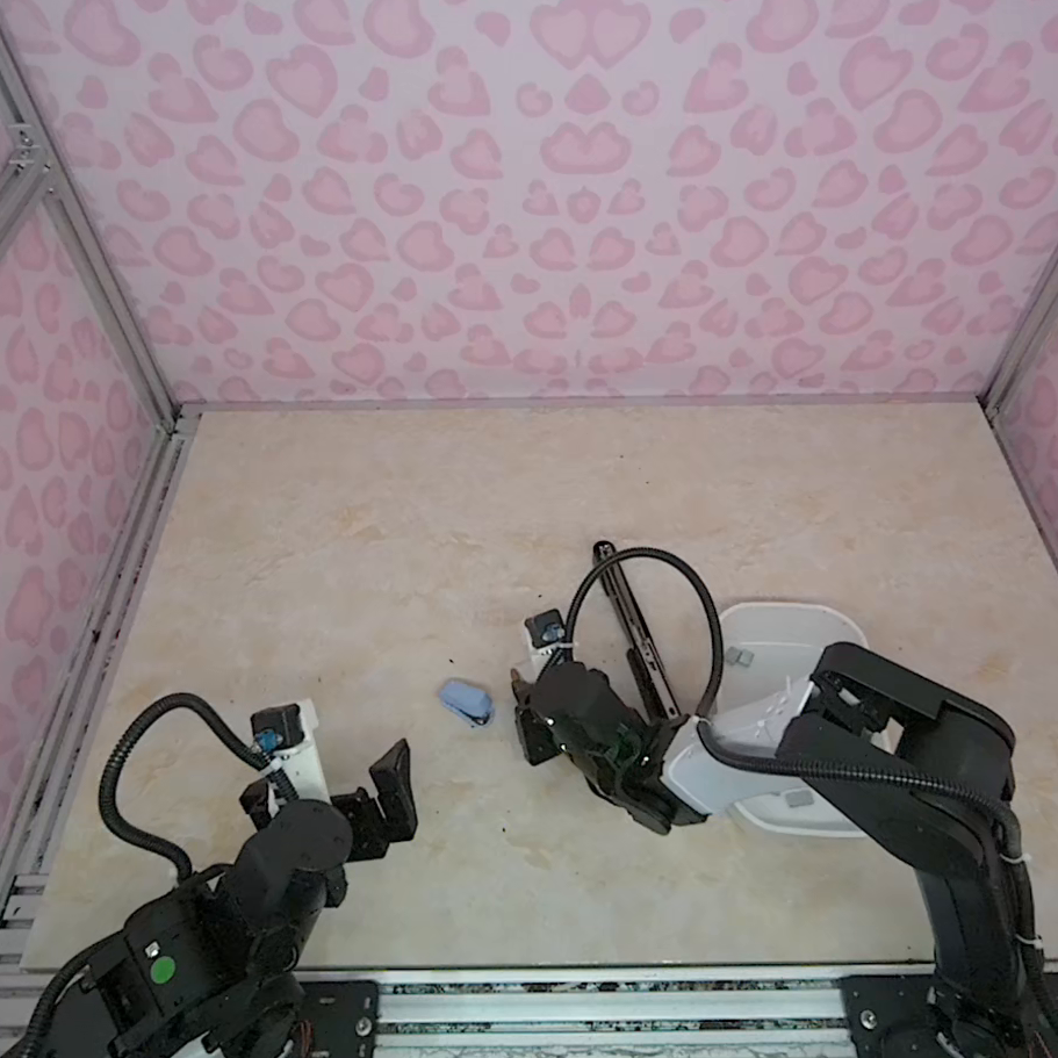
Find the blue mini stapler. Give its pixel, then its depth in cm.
(474, 705), 91.5 cm
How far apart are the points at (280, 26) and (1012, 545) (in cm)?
102.6
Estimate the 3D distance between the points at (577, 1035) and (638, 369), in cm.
80.3
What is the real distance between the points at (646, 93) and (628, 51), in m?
0.053
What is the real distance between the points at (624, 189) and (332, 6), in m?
0.368
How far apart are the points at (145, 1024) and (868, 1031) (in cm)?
57.8
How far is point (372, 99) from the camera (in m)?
0.942
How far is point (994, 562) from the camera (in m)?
1.062
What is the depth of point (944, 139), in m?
0.976
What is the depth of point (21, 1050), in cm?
53.1
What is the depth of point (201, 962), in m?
0.566
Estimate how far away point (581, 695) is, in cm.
72.7
